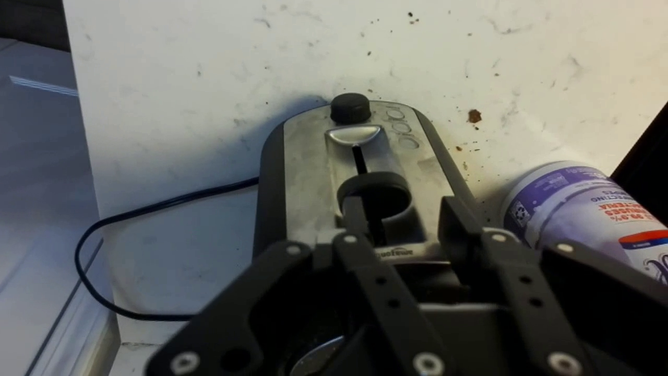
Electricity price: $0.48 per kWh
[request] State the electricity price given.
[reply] $0.48 per kWh
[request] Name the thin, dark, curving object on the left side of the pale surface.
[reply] A power cord
[request] What's the depth to the spot at pixel (140,128)?
[reply] 310 mm
[request] How far from the camera would you say the dark dial at (349,108) is?
[reply] 259 mm
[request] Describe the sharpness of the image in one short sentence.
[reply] The image is somewhat soft and lacks fine detail.
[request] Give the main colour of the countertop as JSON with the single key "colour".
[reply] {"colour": "white"}
